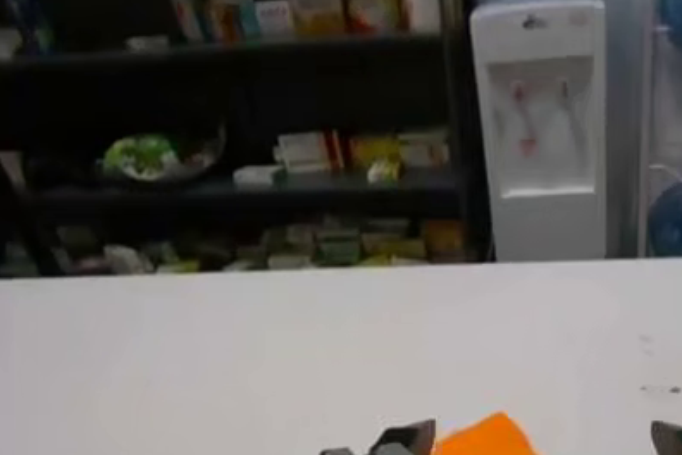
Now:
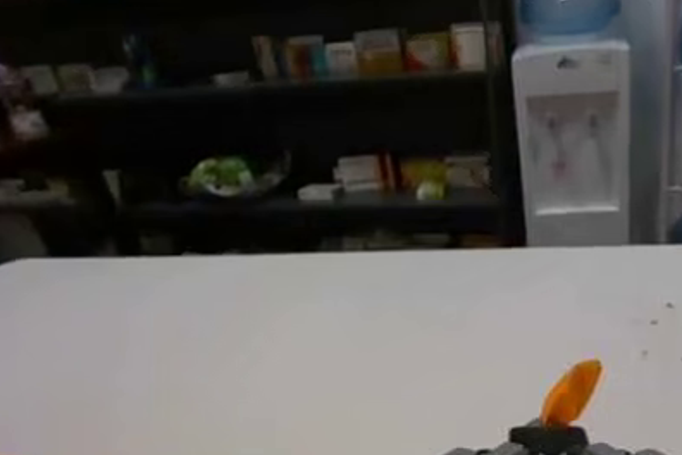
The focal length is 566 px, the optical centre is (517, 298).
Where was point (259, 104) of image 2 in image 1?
[183, 73]
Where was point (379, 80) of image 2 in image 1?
[318, 44]
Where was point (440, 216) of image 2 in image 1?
[396, 197]
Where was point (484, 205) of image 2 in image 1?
[445, 189]
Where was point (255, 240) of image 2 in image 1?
[190, 228]
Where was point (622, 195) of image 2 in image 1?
[598, 176]
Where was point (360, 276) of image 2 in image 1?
[251, 314]
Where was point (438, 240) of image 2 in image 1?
[396, 226]
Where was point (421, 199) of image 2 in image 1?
[373, 181]
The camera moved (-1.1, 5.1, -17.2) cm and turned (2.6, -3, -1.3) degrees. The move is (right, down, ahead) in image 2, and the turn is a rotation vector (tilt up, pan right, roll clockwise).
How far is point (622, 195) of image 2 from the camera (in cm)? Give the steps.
In image 1: (598, 176)
Lens distortion: small
Without the rotation = (598, 176) rotated by (-2.6, 3, 1.3) degrees = (630, 204)
Shift in y = 204 - 195 = 9 px, too small to triangulate
Estimated depth ≈ 158.7 cm
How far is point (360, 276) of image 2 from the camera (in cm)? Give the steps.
In image 1: (251, 314)
Lens distortion: small
Without the rotation = (251, 314) rotated by (-2.6, 3, 1.3) degrees = (285, 334)
Shift in x = 285 - 360 = -75 px
Pixels from centre = 285 - 517 = -232 px
Depth = (focal length * move right - pixels from centre * move ahead) / shift = (566 * (-1.1) - (-232) * (-17.2)) / (-75) = (-622.6 - 3990.4) / (-75) = -4613 / (-75) = 61.5 cm
